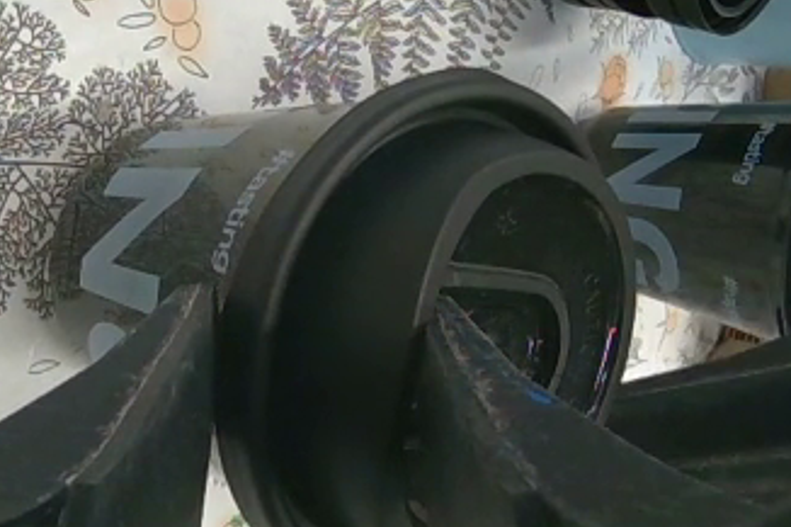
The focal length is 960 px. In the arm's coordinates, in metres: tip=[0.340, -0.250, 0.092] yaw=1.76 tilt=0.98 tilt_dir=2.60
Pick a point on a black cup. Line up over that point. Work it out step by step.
Black cup: pixel (328, 217)
Spot straight below the gripper: (132, 256)
Gap right in the picture ≈ -0.002 m
Gap up in the picture ≈ 0.017 m
Picture right, in the arm's axes = (cos(yaw), sin(yaw)) = (cos(1.76), sin(1.76)) = (-0.188, 0.982)
Picture up, in the arm's axes = (-sin(yaw), cos(yaw)) = (-0.982, -0.188)
Move = gap right × picture right + gap up × picture up = -0.002 × (-0.188, 0.982) + 0.017 × (-0.982, -0.188) = (-0.016, -0.005) m
Target = tip + move = (0.340, -0.250) + (-0.016, -0.005) = (0.324, -0.255) m
Distance to move = √((-0.016)² + (-0.005)²) = 0.017 m
Lined up before moving (within 0.02 m)? 0.017 < 0.02, so yes
